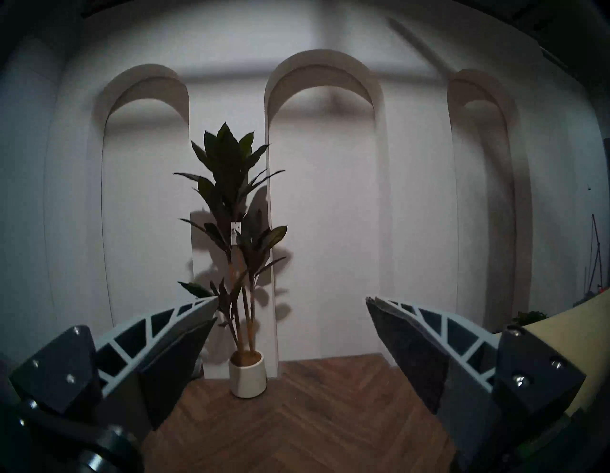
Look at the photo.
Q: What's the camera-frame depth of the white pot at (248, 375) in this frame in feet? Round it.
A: 4 feet
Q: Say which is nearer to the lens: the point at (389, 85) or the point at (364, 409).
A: The point at (364, 409)
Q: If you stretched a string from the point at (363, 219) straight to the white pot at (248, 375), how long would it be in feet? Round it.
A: 4 feet
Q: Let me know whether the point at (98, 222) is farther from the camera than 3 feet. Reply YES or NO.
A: YES
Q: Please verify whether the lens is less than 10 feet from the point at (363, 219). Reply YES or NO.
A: YES
